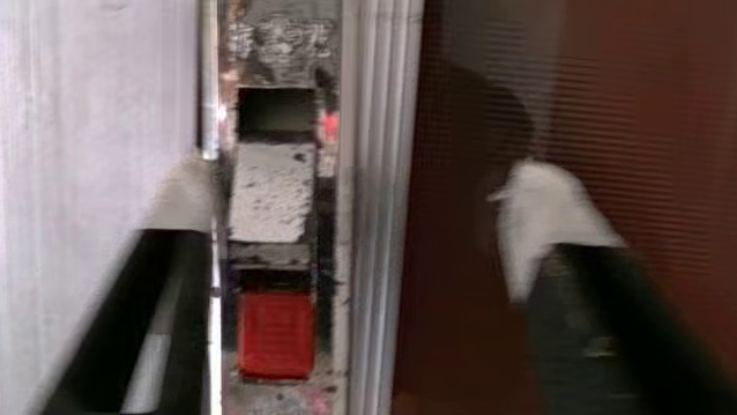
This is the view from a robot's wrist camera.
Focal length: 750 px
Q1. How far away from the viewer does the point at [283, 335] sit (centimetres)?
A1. 12.1 centimetres.

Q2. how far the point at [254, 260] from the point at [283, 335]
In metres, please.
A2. Looks like 0.013 metres.

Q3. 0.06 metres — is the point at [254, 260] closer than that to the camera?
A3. no

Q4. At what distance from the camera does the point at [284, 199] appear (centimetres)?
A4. 11.9 centimetres, roughly.

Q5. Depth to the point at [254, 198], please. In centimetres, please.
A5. Approximately 11.8 centimetres.

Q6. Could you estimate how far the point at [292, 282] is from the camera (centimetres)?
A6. Close to 12.2 centimetres.

